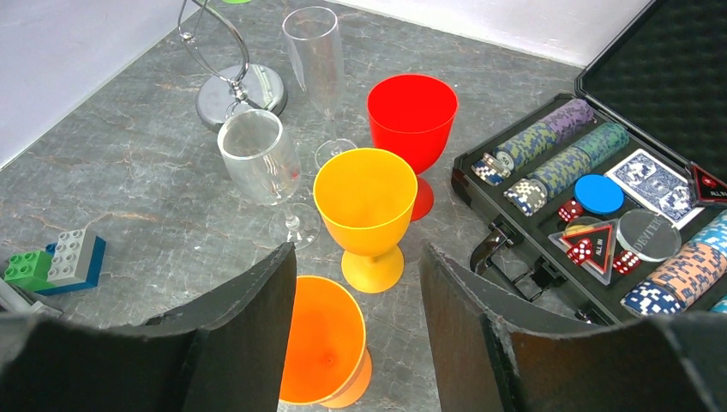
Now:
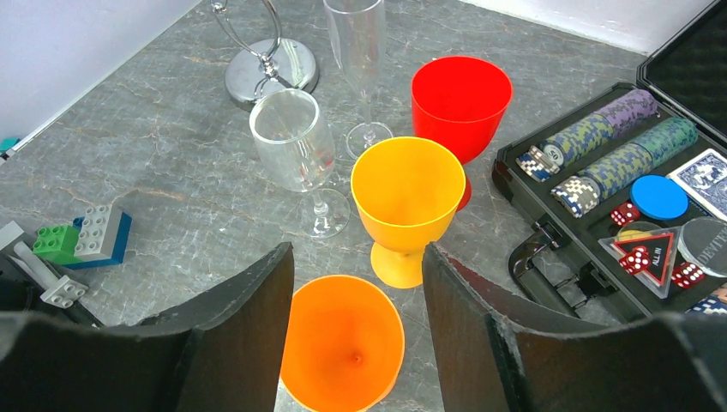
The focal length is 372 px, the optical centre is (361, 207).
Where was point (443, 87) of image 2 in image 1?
[398, 103]
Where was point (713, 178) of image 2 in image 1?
[644, 175]
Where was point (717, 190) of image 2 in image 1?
[647, 185]
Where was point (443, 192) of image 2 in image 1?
[401, 198]
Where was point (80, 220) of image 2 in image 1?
[52, 246]
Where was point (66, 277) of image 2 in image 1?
[39, 303]
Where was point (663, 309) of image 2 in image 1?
[607, 295]
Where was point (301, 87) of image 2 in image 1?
[270, 109]
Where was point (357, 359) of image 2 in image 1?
[329, 360]
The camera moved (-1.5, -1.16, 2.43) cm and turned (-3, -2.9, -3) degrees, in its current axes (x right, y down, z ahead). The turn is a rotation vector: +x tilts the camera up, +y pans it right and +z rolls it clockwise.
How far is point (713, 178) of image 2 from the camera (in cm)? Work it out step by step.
In image 1: (644, 175)
Lens distortion: small
Corrected for the turn = (644, 175) rotated by (3, 2.9, 3) degrees = (678, 170)
Shift in x = 678 - 713 = -35 px
Pixels from centre = 678 - 361 = 317 px
Depth = (focal length × move right - pixels from centre × move ahead) / shift = (372 × (-1.5) - 317 × 2.43) / (-35) = (-558 - 770.31) / (-35) = -1328.31 / (-35) = 38.0 cm
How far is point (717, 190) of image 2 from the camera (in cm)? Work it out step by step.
In image 1: (647, 185)
Lens distortion: small
Corrected for the turn = (647, 185) rotated by (3, 2.9, 3) degrees = (681, 180)
Shift in x = 681 - 717 = -36 px
Pixels from centre = 681 - 361 = 320 px
Depth = (focal length × move right - pixels from centre × move ahead) / shift = (372 × (-1.5) - 320 × 2.43) / (-36) = (-558 - 777.6) / (-36) = -1335.6 / (-36) = 37.1 cm
